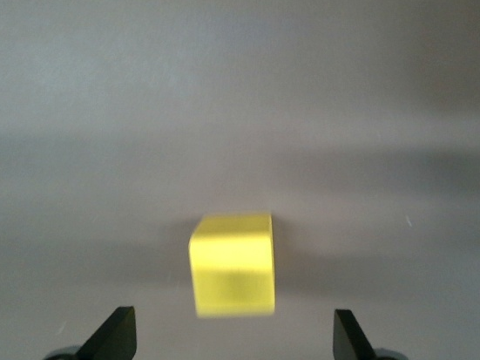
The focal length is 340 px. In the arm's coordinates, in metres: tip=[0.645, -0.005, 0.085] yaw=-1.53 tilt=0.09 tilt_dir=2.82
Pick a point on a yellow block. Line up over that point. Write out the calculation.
Yellow block: pixel (232, 264)
Where the gripper would land: (243, 279)
Offset right in the picture ≈ -0.007 m
Offset up in the picture ≈ 0.009 m
Picture right, in the arm's axes = (cos(yaw), sin(yaw)) = (cos(-1.53), sin(-1.53)) = (0.041, -0.999)
Picture up, in the arm's axes = (-sin(yaw), cos(yaw)) = (0.999, 0.041)
Move = offset right × picture right + offset up × picture up = -0.007 × (0.041, -0.999) + 0.009 × (0.999, 0.041) = (0.009, 0.007) m
Target = tip + move = (0.645, -0.005) + (0.009, 0.007) = (0.654, 0.002) m
Length of the move = √(0.009² + 0.007²) = 0.011 m
Already lined up (within 0.02 m)? 0.011 < 0.02, so yes
